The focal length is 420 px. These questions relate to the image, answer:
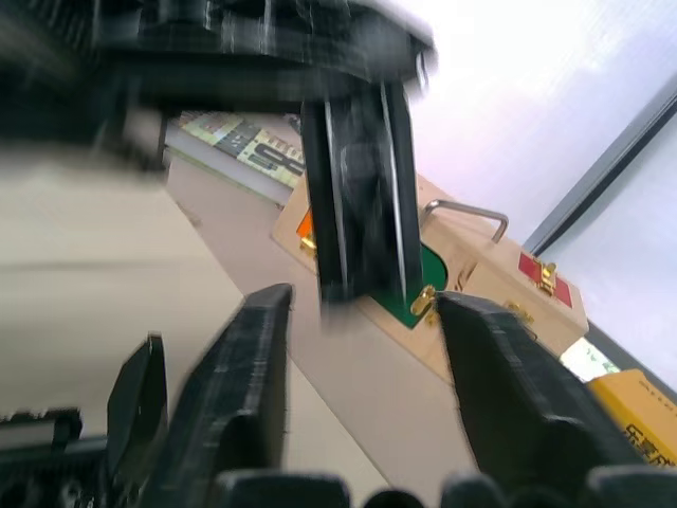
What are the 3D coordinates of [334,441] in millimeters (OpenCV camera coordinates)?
(-4, 128, 283)

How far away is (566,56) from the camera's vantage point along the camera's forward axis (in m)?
0.70

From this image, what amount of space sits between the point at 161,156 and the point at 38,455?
0.341 feet

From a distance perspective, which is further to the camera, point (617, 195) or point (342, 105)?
point (617, 195)

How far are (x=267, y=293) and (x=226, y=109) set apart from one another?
0.05 meters

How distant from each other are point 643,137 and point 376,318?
558 millimetres

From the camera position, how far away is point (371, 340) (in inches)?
15.74

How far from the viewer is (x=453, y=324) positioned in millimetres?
91

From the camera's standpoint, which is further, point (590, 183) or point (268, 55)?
point (590, 183)

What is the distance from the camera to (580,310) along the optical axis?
0.38 meters

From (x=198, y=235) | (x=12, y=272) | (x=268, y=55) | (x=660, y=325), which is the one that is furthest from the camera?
(x=660, y=325)

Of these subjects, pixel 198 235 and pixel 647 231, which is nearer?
pixel 198 235

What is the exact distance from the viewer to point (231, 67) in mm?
88

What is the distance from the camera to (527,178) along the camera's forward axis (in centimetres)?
73.4

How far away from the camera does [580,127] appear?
696 millimetres

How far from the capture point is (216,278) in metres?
0.35

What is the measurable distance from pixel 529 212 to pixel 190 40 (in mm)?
742

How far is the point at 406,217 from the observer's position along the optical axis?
101mm

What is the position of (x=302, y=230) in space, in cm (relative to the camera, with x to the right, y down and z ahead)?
(-4.1, -2.5, 43.6)

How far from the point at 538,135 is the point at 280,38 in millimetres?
753

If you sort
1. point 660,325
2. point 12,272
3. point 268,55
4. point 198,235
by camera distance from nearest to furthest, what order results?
point 268,55, point 12,272, point 198,235, point 660,325

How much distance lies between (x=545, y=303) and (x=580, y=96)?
0.51 meters

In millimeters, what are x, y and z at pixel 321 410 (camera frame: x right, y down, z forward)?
(-14, 112, 298)
